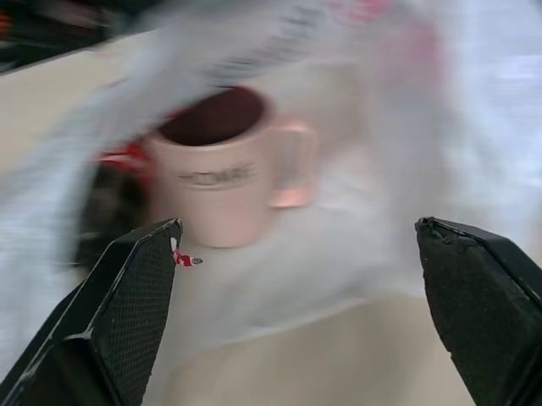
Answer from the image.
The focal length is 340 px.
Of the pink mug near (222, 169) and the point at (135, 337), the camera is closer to the point at (135, 337).
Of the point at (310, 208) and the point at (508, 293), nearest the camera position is the point at (508, 293).
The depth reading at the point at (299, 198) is 255 millimeters.
